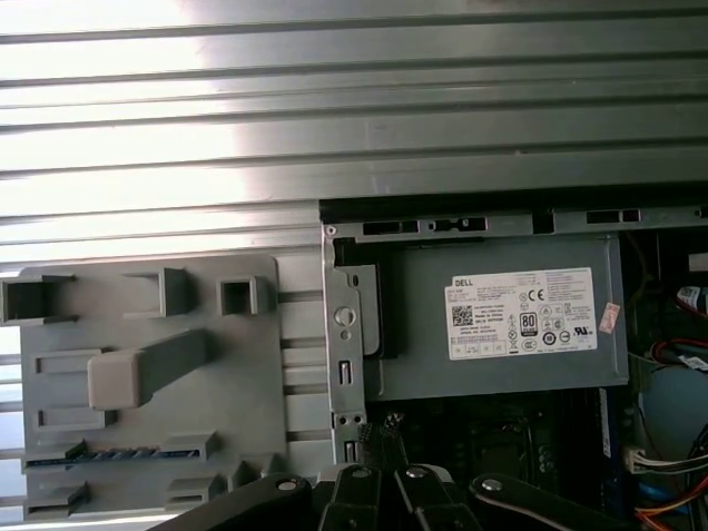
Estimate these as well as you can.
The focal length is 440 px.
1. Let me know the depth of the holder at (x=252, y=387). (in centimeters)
I'd say 37 centimeters.
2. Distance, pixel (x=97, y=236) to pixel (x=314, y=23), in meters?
I'd say 0.27 meters.
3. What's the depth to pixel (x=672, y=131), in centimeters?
Its depth is about 39 centimeters.
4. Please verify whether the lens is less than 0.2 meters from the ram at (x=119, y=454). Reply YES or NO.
NO
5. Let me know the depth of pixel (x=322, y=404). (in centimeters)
I'd estimate 38 centimeters.
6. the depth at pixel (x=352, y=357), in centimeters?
21 centimeters from the camera.
